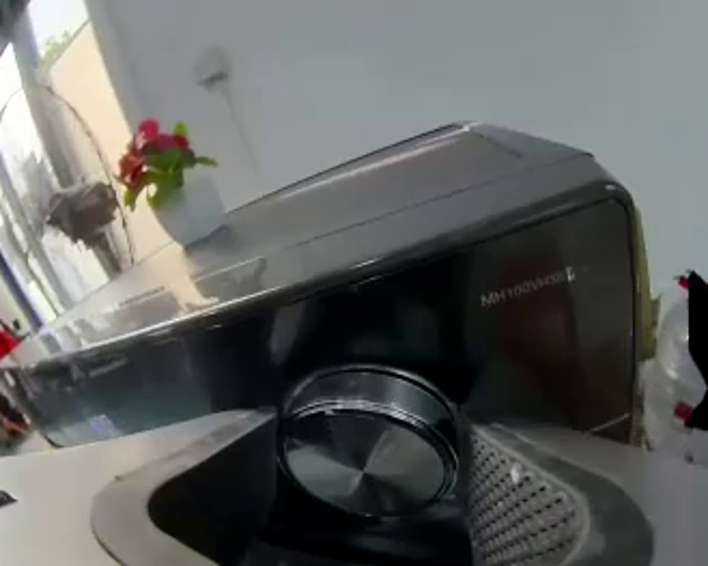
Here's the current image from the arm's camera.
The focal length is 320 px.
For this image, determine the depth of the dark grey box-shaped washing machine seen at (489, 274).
0.088 m
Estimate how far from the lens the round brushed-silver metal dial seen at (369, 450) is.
0.096 m
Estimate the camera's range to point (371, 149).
0.800 m
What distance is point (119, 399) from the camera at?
0.127 m
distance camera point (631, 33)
0.502 m
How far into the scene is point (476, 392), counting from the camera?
0.114 m
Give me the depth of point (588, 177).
0.080 m
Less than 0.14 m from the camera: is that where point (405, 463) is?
yes
